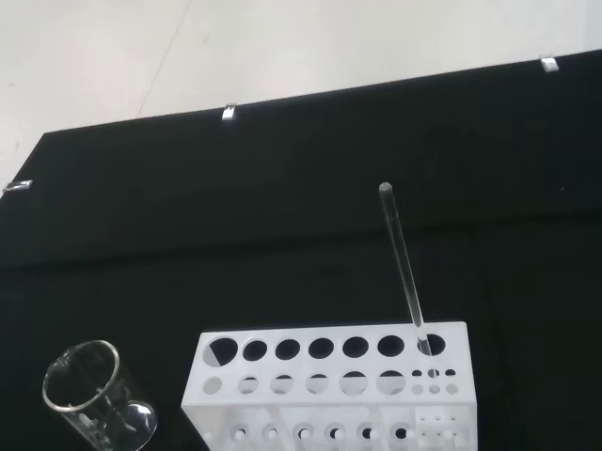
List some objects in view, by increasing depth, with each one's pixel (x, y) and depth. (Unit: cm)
- glass stirring rod: [387, 196], 36.1 cm
- glass beaker: [88, 385], 52.5 cm
- silver metal clip: [548, 63], 86.1 cm
- silver metal clip: [20, 185], 91.8 cm
- silver metal clip: [228, 114], 94.8 cm

